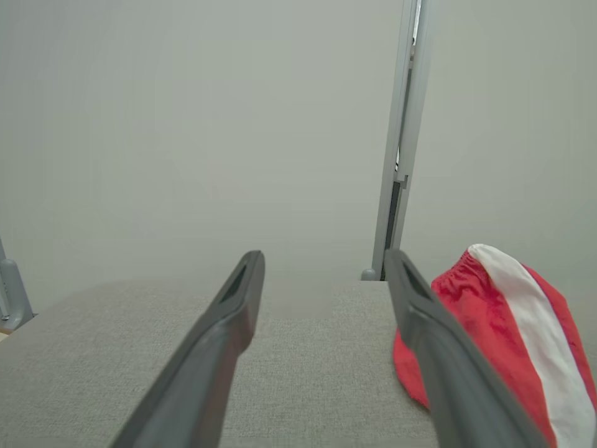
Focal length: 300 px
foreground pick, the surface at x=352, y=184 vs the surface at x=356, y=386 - the surface at x=356, y=386
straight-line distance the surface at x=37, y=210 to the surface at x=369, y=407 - 0.916 metres
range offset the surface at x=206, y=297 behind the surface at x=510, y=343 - 0.222 metres
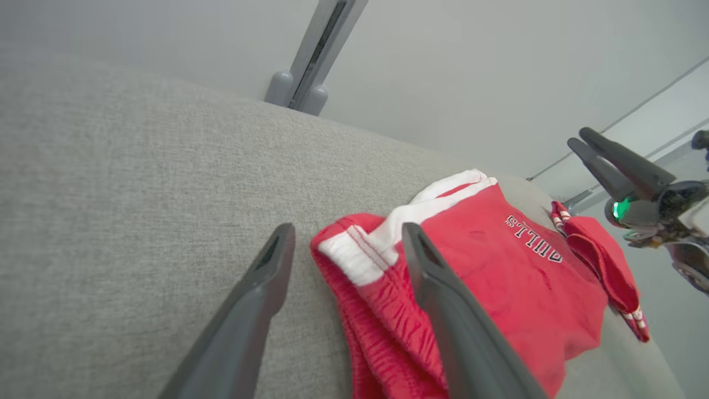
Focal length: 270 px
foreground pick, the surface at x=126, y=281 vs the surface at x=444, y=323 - the surface at x=444, y=323
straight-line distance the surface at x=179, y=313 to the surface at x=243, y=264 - 0.033 metres
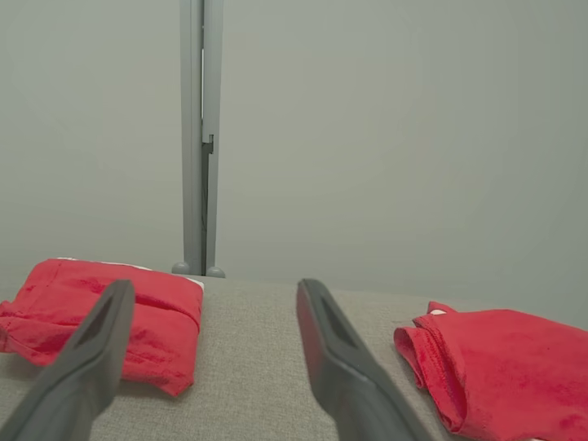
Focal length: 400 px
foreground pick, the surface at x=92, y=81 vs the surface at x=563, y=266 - the surface at x=92, y=81
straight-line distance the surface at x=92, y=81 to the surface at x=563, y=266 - 0.918 metres
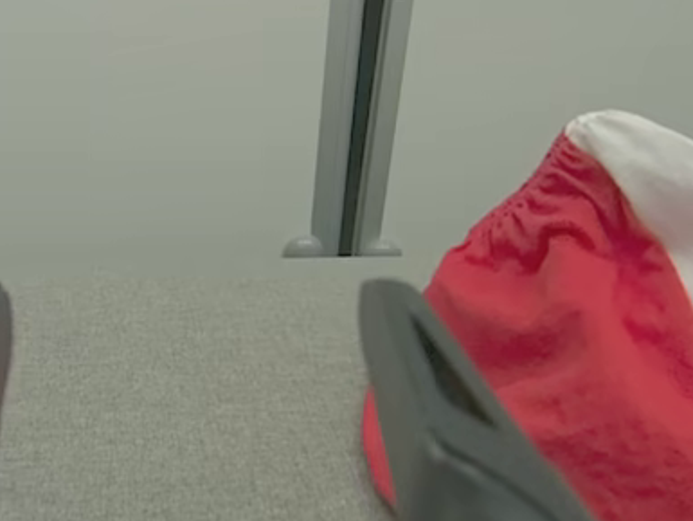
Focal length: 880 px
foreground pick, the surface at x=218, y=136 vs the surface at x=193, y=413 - the surface at x=193, y=413
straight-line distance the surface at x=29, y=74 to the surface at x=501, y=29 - 0.424 metres
